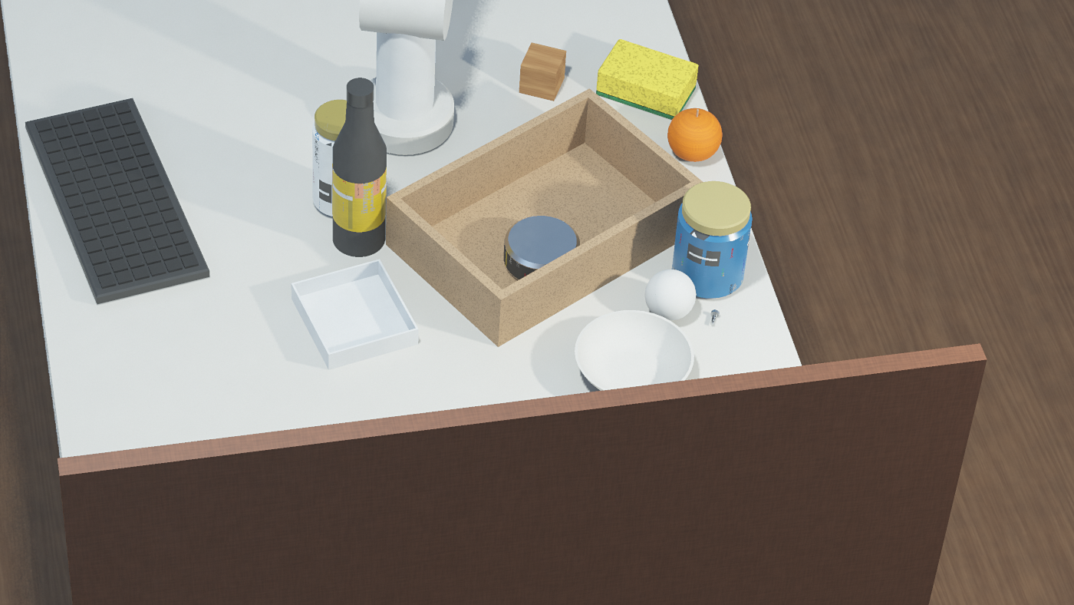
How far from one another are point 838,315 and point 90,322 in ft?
5.21

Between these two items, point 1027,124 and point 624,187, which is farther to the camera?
point 1027,124

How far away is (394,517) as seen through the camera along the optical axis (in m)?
2.62

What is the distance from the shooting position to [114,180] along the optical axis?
3.34m

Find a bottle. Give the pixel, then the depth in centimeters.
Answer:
(359, 176), 320.8 centimeters

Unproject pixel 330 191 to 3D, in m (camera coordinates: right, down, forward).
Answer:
(-0.234, -0.125, 3.306)

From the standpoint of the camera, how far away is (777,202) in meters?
4.65

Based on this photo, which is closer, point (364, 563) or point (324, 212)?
point (364, 563)

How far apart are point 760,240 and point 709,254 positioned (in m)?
1.37

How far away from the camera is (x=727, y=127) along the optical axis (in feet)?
15.63

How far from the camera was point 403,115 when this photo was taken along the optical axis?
133.88 inches

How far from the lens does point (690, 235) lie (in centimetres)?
321.7

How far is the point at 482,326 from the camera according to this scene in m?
3.22

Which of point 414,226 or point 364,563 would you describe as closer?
point 364,563

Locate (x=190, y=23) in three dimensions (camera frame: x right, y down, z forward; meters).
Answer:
(-0.422, -0.340, 3.560)

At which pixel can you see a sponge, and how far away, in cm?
[647,79], 347.2 cm

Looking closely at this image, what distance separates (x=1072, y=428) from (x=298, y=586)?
196.1cm

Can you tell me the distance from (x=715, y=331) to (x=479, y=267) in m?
0.28

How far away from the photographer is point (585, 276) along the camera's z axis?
3248mm
